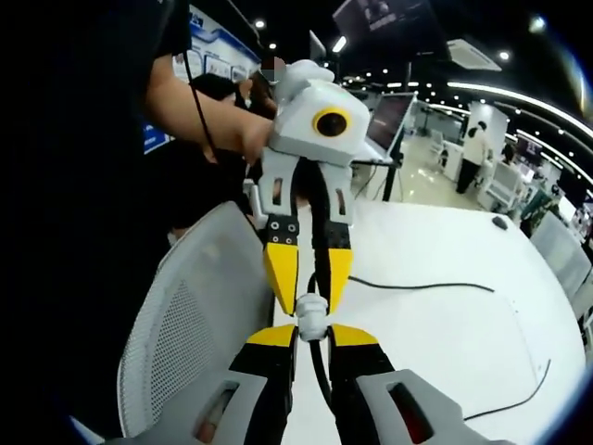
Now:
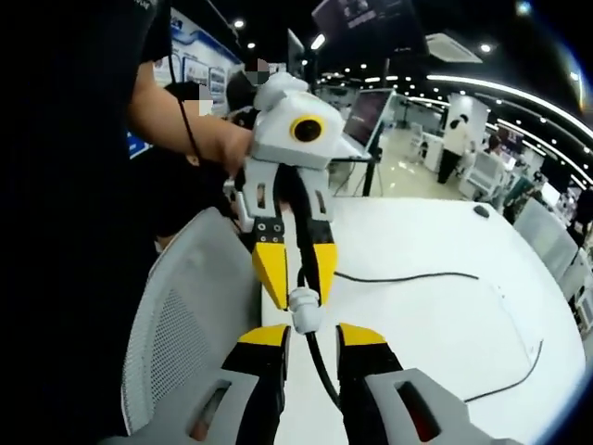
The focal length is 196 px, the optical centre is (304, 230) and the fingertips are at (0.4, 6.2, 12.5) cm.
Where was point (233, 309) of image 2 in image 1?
[243, 309]
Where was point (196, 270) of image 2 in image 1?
[209, 264]
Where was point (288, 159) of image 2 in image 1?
[309, 154]
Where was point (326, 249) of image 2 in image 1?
[341, 255]
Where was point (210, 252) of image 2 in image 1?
[226, 247]
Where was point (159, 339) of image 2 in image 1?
[164, 335]
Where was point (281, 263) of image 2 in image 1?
[292, 267]
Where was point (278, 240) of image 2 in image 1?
[291, 241]
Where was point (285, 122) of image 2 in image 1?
[308, 114]
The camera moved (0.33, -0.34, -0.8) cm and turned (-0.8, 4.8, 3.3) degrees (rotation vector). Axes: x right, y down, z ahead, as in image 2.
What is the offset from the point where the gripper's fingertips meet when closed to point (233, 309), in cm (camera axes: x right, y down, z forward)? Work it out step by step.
In image 1: (243, 309)
Lens distortion: small
With the camera's turn undone = (243, 309) rotated by (0.8, -4.8, -3.3) degrees = (230, 312)
Shift in x = 230 - 233 = -3 px, too small to triangulate
Depth by eye: about 29.6 cm
Right of the camera: about -12.1 cm
Down from the camera: about 13.3 cm
Offset = (right, down, depth) - fingertips = (-12.1, 13.3, 29.6) - (0.4, 6.2, 12.5) = (-12.5, 7.1, 17.1) cm
Is that point where the fingertips would close? no
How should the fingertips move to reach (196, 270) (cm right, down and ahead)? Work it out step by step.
In image 1: (209, 264)
Lens distortion: too large to triangulate
Depth by eye: about 25.7 cm
Right of the camera: about -16.1 cm
Down from the camera: about 6.0 cm
Offset = (right, down, depth) - fingertips = (-16.1, 6.0, 25.7) - (0.4, 6.2, 12.5) = (-16.5, -0.2, 13.2) cm
Is that point where the fingertips would close? no
